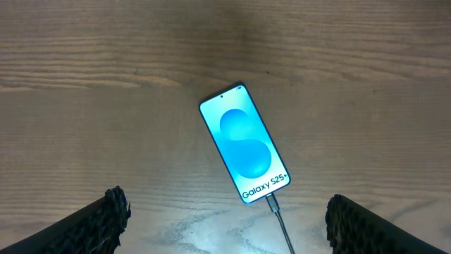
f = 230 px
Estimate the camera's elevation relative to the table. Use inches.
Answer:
It's 13.1 inches up.
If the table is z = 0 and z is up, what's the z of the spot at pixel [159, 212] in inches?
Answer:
Its height is 0.0 inches.
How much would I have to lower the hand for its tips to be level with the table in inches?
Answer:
I'd estimate 9.3 inches.
